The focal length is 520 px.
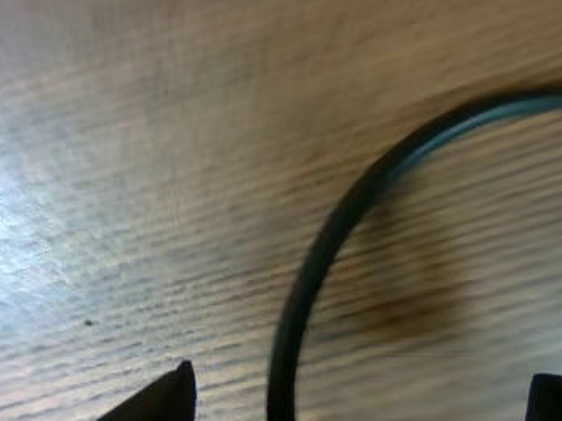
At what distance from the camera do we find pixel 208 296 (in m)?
0.118

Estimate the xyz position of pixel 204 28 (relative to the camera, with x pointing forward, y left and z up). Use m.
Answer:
(0.108, 0.015, 0.037)

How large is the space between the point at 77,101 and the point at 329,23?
0.177 feet

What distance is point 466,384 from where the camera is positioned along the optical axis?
4.47 inches

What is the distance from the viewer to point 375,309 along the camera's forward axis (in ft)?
0.372

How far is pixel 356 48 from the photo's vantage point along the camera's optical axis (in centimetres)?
10.5

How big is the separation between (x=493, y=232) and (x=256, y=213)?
51 mm

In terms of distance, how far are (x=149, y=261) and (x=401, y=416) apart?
0.218ft

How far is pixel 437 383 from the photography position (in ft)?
0.375

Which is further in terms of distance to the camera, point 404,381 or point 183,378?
point 404,381

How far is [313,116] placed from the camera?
0.355ft

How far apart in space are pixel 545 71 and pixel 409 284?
0.054 metres

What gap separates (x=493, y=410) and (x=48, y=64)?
122 millimetres

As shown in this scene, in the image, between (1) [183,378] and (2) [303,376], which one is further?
(2) [303,376]

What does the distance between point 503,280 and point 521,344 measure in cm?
1.6

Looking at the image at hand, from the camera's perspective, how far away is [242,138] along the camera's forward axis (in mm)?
111

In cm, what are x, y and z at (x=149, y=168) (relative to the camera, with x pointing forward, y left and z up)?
(11.5, 2.7, 0.9)

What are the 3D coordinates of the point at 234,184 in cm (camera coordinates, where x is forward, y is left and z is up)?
(11.3, 0.9, 0.5)

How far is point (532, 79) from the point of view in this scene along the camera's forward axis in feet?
0.331

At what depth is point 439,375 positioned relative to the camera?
114 millimetres
